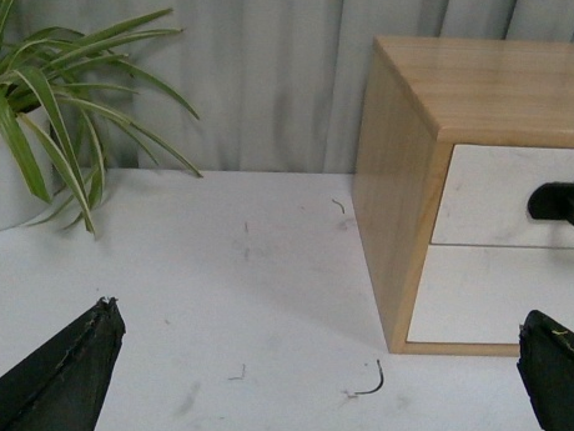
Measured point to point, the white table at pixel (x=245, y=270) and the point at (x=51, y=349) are 43.3 centimetres apart.
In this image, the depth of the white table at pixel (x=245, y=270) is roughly 51.2 centimetres.
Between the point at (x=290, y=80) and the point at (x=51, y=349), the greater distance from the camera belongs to the point at (x=290, y=80).
